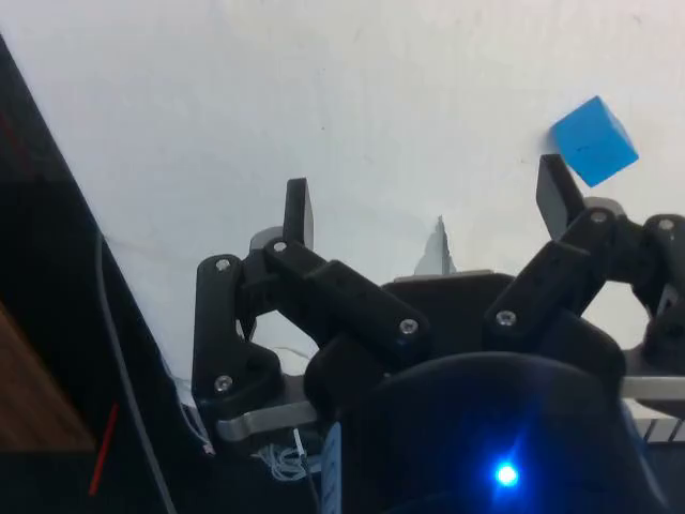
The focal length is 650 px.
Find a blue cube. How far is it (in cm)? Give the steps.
Location: (593, 141)
Opposite edges: (573, 111), (613, 174)
Apparent size = √((613 − 573)² + (174 − 111)²) = 75 px
Actual size ≈ 6.7 cm
Depth = focal length × actual size / apparent size = 650 × 6.7 / 75 = 58.1 cm
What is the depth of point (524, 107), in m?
0.60
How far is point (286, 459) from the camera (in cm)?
105.2
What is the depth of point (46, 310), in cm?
132.4
